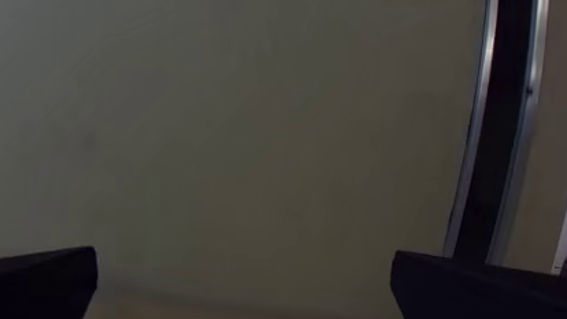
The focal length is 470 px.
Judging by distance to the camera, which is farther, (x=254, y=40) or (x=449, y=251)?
(x=449, y=251)

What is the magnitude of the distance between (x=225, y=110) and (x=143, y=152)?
4.40 inches

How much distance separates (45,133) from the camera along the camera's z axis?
525 millimetres

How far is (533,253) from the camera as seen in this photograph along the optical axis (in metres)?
0.654

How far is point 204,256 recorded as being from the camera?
573 mm

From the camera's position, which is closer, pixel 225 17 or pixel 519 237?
pixel 225 17

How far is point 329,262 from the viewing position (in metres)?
0.603

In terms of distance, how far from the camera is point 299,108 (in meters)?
0.577

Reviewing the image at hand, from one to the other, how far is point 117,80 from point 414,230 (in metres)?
0.433

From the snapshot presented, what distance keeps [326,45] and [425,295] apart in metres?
0.512

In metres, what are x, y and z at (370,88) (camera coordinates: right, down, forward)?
(0.112, -0.090, 0.591)

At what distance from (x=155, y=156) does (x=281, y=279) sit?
223 mm

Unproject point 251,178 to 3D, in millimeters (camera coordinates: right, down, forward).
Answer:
(-39, 23, 574)

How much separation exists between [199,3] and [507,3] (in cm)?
44.0

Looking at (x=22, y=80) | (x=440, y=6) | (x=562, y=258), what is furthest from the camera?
(x=562, y=258)

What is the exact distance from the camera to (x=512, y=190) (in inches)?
24.80

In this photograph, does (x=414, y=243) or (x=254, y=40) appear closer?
(x=254, y=40)

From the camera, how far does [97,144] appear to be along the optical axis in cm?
53.8

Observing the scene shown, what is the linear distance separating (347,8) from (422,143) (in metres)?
0.202

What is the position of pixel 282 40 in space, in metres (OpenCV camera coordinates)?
(0.000, -0.146, 0.565)

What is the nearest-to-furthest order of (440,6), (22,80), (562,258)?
(22,80) → (440,6) → (562,258)

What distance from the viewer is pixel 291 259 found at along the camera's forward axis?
1.947ft

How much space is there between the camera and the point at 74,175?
1.756 ft
